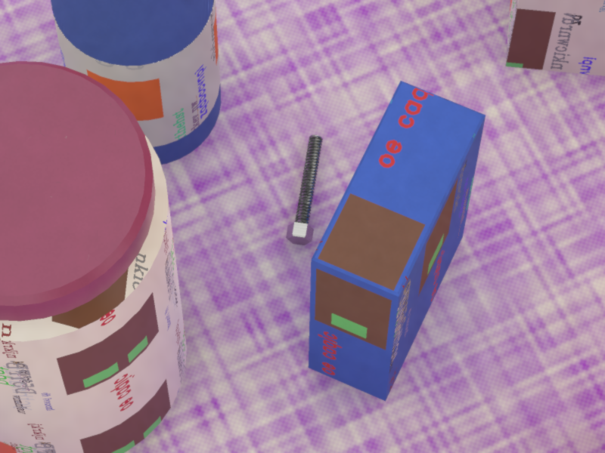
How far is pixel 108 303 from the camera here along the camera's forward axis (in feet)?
1.885

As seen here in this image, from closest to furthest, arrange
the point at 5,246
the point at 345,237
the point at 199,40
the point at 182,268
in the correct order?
the point at 5,246 < the point at 345,237 < the point at 199,40 < the point at 182,268

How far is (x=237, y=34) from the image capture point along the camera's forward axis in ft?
2.463

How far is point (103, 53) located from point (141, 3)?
0.082 feet

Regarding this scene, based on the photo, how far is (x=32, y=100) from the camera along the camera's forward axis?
0.579 m

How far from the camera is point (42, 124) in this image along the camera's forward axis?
57.6 centimetres

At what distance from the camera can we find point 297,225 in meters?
0.712

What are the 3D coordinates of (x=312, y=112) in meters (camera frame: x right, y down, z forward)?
(0.004, -0.040, 0.738)

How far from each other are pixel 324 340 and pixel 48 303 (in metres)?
0.134

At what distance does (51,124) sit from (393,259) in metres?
0.110

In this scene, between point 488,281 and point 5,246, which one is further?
point 488,281

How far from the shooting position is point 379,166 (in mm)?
626

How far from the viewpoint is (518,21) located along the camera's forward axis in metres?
0.715

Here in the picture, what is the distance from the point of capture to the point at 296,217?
0.716 m

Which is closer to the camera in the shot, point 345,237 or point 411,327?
point 345,237

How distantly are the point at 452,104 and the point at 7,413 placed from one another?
16.4 cm

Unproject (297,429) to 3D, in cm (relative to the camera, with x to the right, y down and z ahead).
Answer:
(-0.2, 6.7, 69.0)
